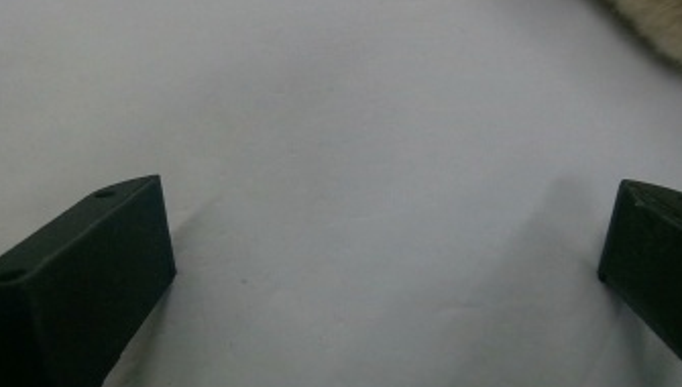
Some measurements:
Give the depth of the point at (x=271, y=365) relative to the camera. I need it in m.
The depth is 0.09 m.
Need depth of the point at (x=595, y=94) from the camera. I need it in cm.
I'd say 12 cm.
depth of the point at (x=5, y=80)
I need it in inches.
5 in or so.
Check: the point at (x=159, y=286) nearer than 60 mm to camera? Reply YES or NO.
NO
